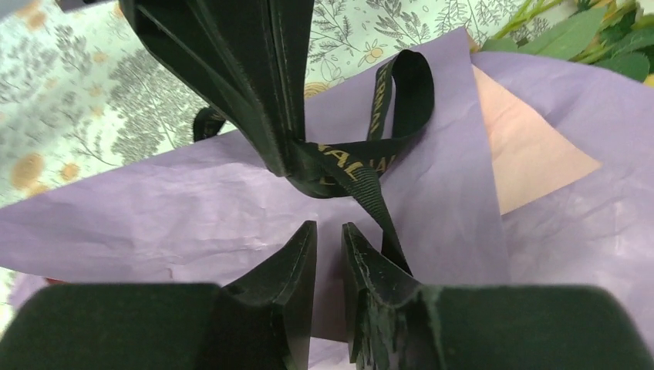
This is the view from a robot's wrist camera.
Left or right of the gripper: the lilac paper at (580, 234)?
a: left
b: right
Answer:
b
